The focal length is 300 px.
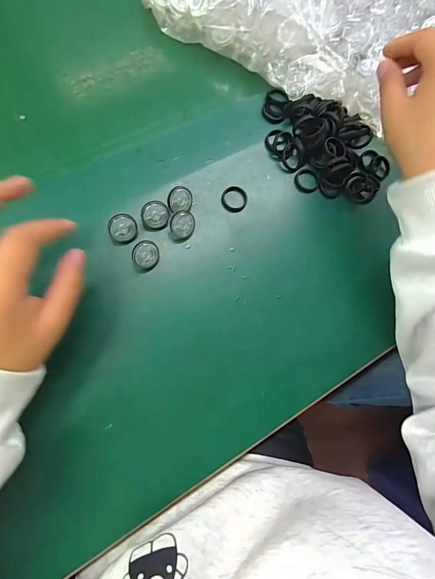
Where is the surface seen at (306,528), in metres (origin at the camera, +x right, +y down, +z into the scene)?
(0.067, 0.180, 0.228)

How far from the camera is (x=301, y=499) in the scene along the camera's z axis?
0.268 metres

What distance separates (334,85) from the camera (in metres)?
0.299

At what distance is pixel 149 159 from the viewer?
0.956ft

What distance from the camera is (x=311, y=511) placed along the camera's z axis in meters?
0.245

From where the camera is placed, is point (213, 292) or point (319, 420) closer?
point (213, 292)

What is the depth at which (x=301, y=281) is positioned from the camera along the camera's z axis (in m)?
0.304

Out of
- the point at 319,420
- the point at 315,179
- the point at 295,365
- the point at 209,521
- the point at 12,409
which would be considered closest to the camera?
the point at 12,409

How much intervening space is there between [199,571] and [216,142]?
36.1cm

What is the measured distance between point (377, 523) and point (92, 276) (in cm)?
29.0

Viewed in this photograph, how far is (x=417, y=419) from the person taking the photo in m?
0.270

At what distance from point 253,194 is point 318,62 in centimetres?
13.3

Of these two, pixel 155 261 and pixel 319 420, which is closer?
pixel 155 261

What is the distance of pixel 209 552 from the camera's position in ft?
0.730

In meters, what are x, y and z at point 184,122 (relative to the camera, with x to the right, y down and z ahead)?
(-0.035, -0.173, 0.313)

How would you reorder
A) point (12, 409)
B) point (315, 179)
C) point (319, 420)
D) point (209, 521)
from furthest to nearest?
point (319, 420), point (315, 179), point (209, 521), point (12, 409)

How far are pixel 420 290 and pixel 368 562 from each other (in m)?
0.197

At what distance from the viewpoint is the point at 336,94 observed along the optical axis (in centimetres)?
30.3

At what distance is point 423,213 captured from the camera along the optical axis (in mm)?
234

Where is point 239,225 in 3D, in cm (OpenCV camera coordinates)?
(2.2, -6.3, 30.0)

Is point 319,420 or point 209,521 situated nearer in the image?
point 209,521

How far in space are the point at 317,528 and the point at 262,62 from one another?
0.425 m

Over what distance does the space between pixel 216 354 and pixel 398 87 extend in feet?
0.884
